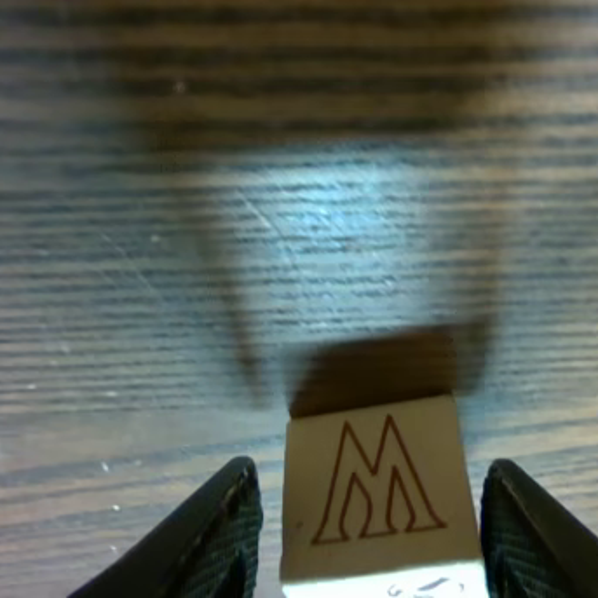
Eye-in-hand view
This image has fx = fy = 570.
Q1. How far are you from the pale cream wooden cube at (x=379, y=501)? Measure from the fingertips. No need to be exact.
A1. 5 mm.

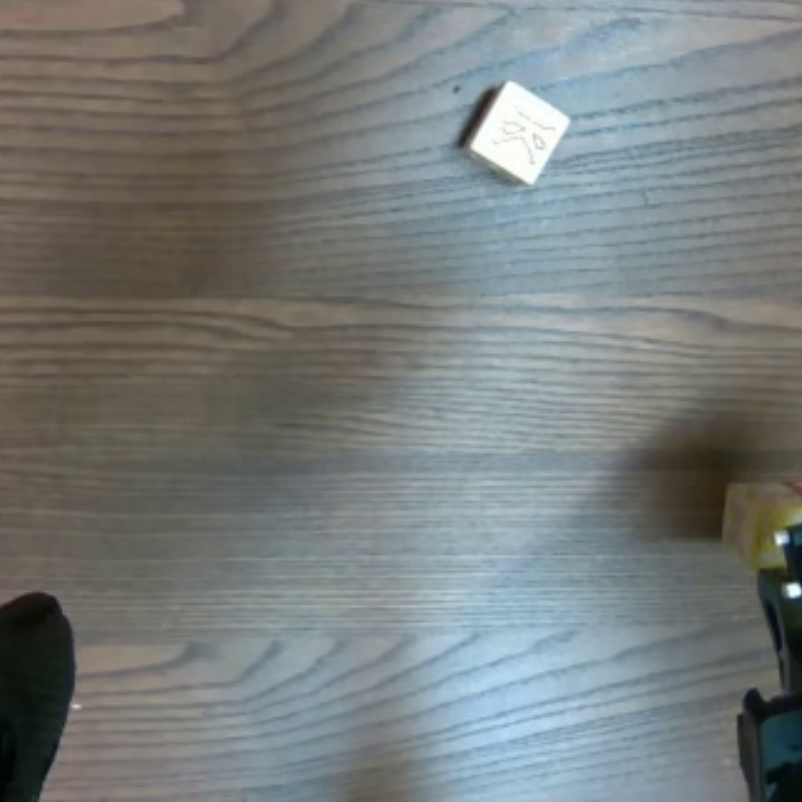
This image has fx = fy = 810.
Q2. How far are you from the pale cream wooden cube at (x=521, y=125)? Measure from the fingertips. No need to be exact.
A2. 252 mm.

